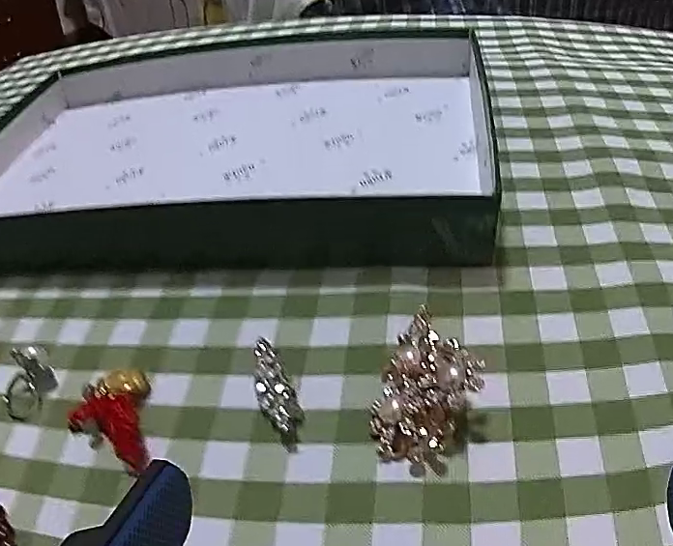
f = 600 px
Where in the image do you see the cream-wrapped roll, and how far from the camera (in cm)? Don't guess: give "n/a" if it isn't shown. n/a
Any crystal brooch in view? Yes
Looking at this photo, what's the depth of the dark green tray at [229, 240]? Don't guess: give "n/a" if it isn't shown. Approx. 24.7 centimetres
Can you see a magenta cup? No
